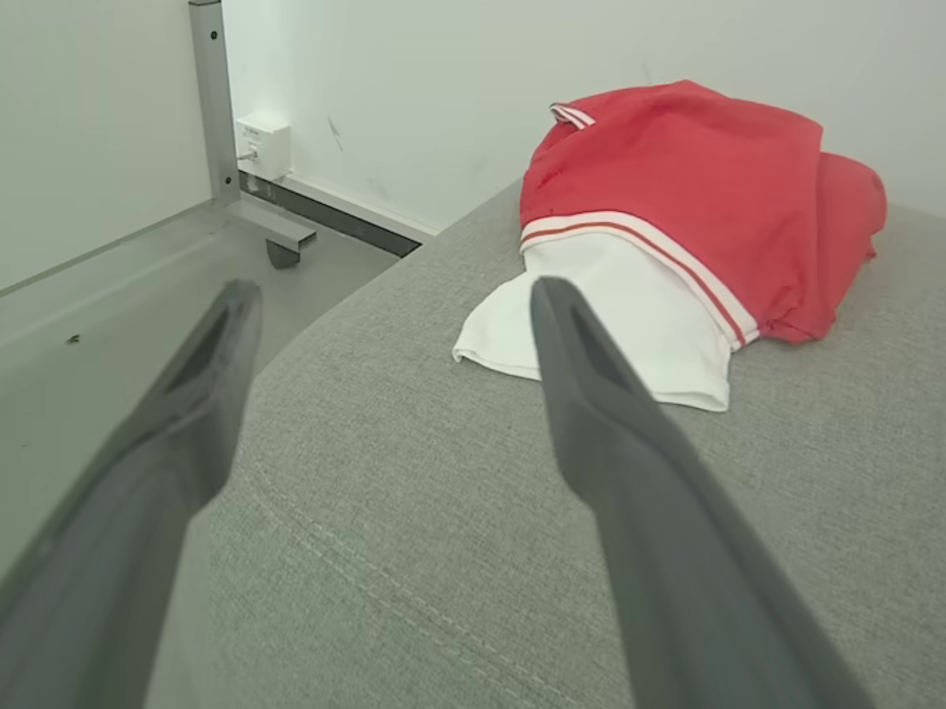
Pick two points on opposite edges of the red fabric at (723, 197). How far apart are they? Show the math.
Physical size: about 20.9 cm
Opposite edges: (558, 122), (863, 262)
Size in pixels = sqrt((863 - 558)^2 + (262 - 122)^2) = 336 px
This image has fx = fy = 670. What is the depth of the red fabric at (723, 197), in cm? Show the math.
Depth = focal length * physical size / size in pixels = 670 * 20.9 / 336 = 41.7 cm
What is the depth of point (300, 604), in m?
0.268
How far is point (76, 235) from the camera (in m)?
0.887
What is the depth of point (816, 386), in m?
0.313
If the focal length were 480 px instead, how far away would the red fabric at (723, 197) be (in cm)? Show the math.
Depth = focal length * physical size / size in pixels = 480 * 20.9 / 336 = 29.9 cm
